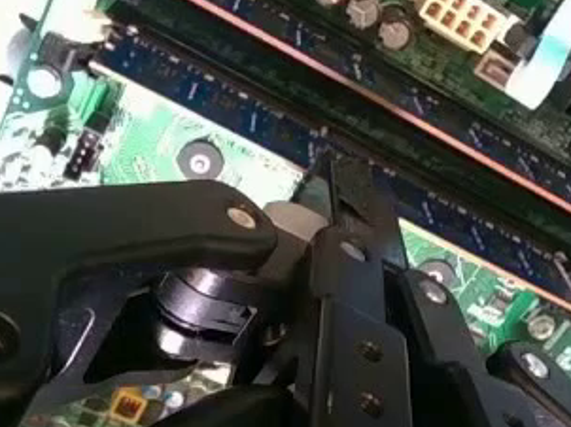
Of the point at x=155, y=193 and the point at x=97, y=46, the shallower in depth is the point at x=155, y=193.
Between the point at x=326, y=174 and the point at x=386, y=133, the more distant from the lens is the point at x=386, y=133.
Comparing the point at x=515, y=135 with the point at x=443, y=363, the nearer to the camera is the point at x=443, y=363.
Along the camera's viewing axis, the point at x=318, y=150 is 6.9 in out.
